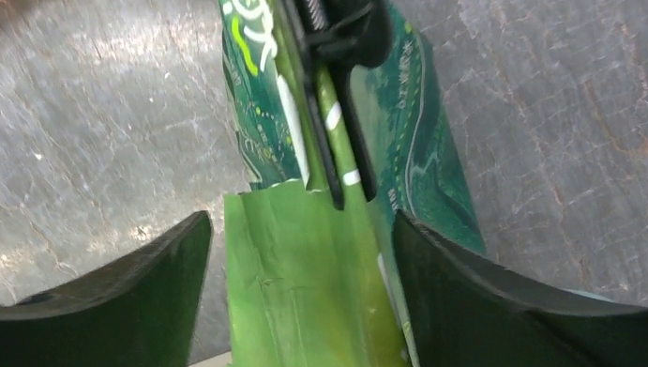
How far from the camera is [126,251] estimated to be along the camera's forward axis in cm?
30.4

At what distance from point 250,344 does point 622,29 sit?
32.2 cm

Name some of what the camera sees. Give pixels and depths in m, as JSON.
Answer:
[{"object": "pouch", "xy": [304, 304], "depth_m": 0.155}]

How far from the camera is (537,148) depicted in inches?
11.87

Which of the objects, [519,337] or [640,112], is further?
[640,112]

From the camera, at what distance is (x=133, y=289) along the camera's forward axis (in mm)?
83

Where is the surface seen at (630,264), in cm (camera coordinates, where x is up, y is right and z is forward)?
(-6.1, 23.3, 31.7)

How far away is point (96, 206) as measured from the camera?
29.8cm

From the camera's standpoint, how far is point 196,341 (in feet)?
1.04

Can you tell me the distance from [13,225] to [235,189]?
17.5 centimetres

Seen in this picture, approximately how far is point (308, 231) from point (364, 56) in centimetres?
6.4

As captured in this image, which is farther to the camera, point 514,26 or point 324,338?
point 514,26

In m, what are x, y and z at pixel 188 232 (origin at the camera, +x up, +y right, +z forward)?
(-0.015, -0.042, 0.122)

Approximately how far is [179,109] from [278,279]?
0.18 m

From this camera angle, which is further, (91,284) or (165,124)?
(165,124)

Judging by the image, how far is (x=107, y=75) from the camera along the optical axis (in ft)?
0.93

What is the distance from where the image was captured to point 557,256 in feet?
1.03

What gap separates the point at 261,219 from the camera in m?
0.16
